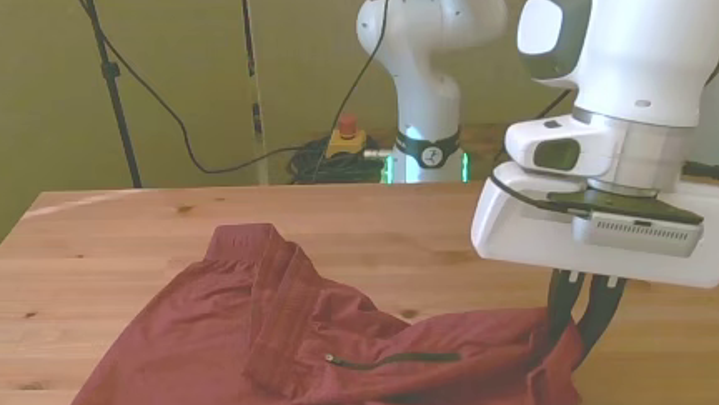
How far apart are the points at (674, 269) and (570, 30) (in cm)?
19.8
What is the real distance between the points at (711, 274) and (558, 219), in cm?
12.5
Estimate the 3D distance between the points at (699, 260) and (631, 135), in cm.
12.5
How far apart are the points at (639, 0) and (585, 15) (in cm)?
4.8
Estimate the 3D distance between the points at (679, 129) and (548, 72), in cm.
11.0
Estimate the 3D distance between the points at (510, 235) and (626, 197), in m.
0.09
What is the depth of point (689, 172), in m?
0.48
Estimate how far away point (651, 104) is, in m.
0.43
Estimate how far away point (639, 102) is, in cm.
43.6
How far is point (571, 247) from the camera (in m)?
0.50
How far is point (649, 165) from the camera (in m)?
0.45
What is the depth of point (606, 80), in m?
0.45
